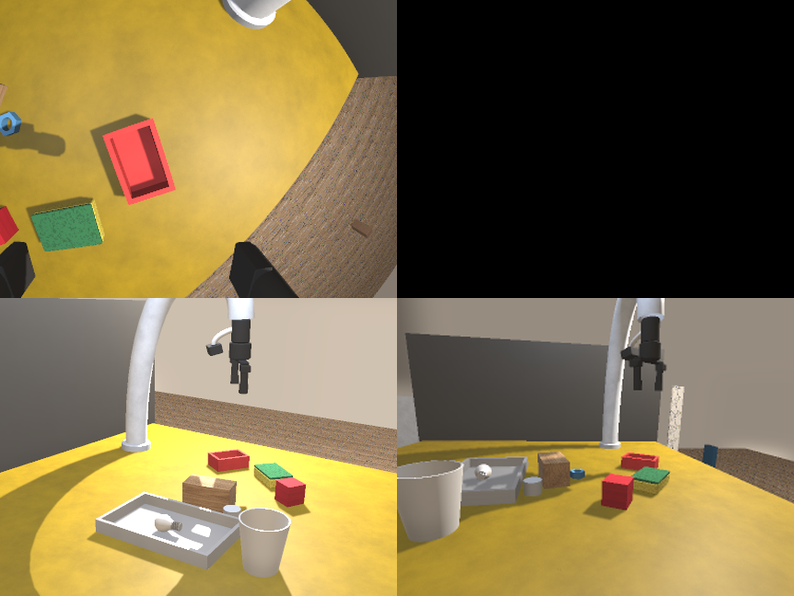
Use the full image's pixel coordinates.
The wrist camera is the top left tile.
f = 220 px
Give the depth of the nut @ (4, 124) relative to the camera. Roughly 23.4 cm.
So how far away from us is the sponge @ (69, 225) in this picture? 25.6 cm, roughly.
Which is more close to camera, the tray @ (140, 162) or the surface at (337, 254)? The tray @ (140, 162) is nearer the lens.
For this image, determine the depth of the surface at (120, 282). 31.5 cm or so.
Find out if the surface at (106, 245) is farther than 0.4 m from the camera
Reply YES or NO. NO
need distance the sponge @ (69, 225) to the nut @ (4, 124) About 18.5 cm.
